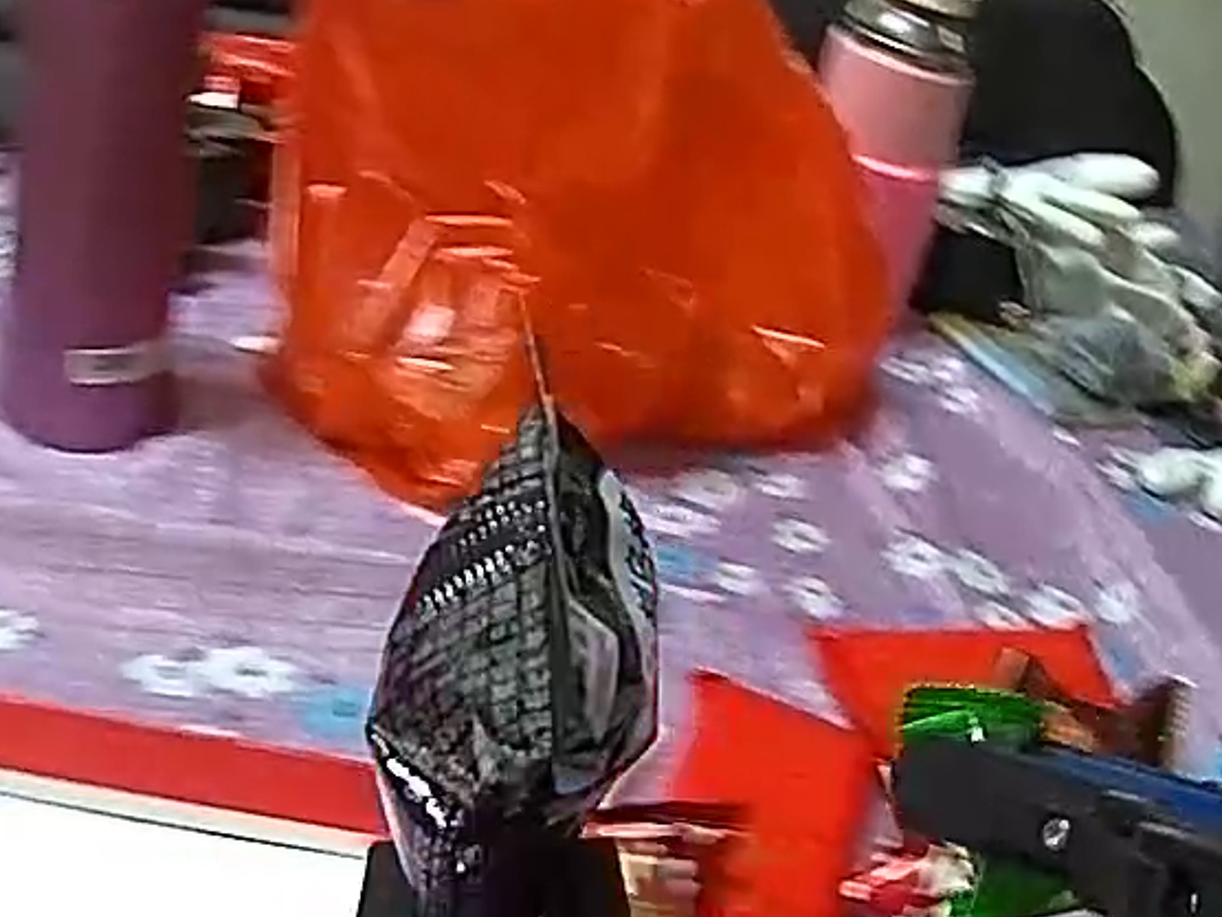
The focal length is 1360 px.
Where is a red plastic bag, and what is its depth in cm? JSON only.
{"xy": [557, 124], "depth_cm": 44.0}
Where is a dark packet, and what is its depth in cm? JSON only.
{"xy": [521, 660], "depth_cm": 9.7}
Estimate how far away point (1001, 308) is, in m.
0.70
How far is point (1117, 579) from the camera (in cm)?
49.6
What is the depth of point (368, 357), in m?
0.46
